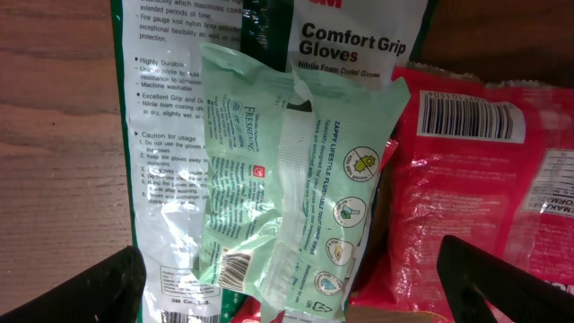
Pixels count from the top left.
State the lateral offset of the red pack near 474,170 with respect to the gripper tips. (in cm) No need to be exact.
right 8 cm
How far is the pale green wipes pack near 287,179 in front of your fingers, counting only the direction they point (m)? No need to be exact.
0.03 m
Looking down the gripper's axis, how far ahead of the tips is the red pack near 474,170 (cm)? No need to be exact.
4 cm
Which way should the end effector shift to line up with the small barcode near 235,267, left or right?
left
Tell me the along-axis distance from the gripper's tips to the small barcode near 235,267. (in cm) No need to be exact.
4 cm
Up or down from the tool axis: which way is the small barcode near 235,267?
down
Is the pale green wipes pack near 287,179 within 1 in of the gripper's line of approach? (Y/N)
Y
